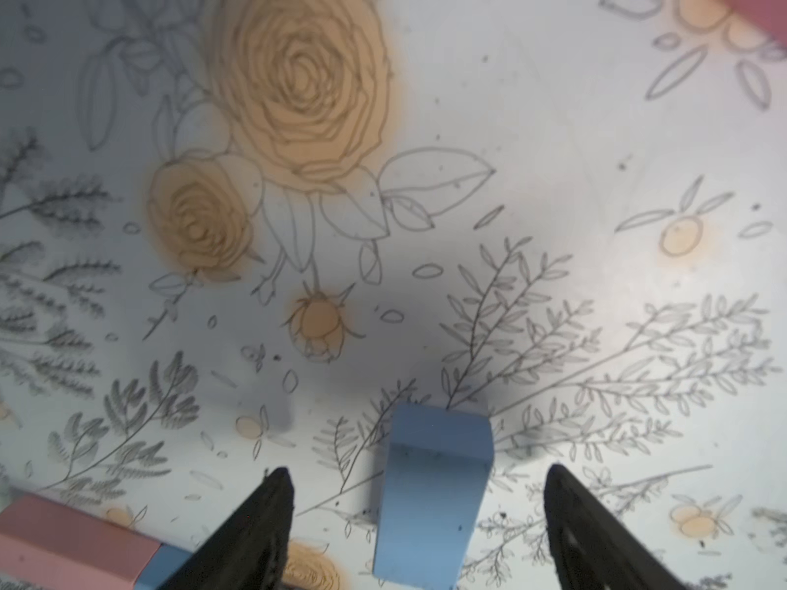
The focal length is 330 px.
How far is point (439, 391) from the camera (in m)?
0.10
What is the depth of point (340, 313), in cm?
9.0
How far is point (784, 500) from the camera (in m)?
0.10
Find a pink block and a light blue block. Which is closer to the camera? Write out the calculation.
Pink block: pixel (50, 545), depth ≈ 13.1 cm
Light blue block: pixel (440, 457), depth ≈ 8.8 cm
Compare the depths: 8.8 < 13.1
Answer: light blue block
